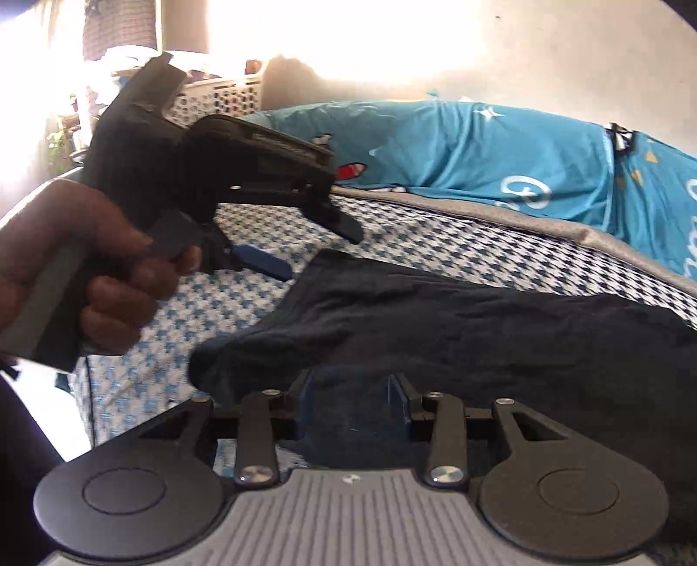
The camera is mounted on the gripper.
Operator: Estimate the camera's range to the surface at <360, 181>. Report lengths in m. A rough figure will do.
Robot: Depth: 0.58 m.
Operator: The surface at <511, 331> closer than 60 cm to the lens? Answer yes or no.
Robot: yes
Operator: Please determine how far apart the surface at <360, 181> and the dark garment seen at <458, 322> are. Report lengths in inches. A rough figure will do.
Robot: ~16 in
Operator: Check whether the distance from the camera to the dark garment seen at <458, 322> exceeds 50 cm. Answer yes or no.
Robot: no
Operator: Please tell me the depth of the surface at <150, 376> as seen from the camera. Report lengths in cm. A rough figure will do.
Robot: Around 23 cm.
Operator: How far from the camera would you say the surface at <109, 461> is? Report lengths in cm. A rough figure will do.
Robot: Close to 5 cm.
